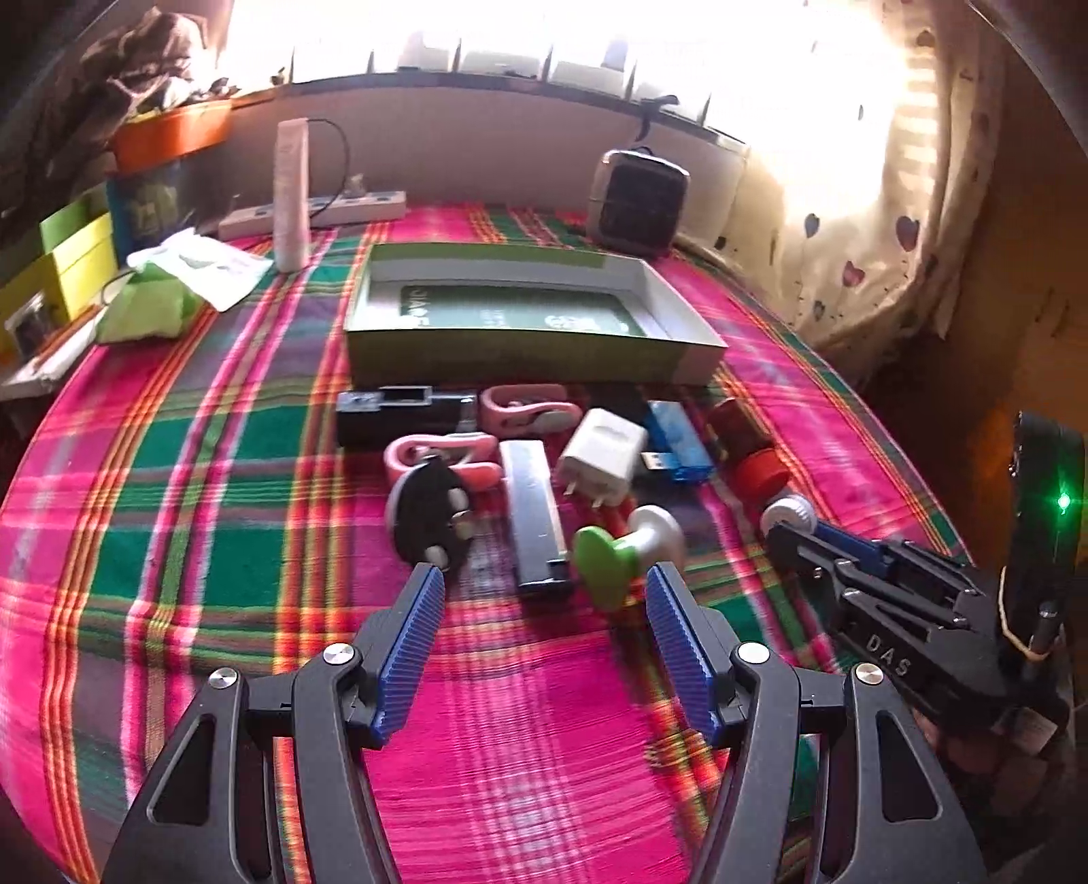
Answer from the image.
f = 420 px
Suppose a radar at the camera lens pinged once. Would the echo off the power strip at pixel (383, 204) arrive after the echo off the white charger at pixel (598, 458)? yes
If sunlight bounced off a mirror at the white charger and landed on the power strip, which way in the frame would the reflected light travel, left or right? left
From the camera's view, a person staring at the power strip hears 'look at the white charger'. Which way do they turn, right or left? right
